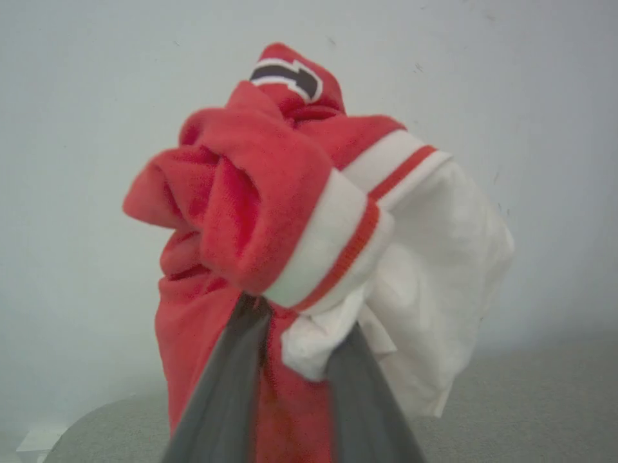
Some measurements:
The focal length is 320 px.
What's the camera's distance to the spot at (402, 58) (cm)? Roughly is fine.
44 cm
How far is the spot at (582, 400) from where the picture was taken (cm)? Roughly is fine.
40 cm
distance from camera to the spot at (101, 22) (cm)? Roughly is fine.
39 cm
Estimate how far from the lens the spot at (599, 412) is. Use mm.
380 mm
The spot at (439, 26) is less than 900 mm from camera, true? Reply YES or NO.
YES
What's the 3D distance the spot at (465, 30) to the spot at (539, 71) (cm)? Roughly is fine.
14 cm
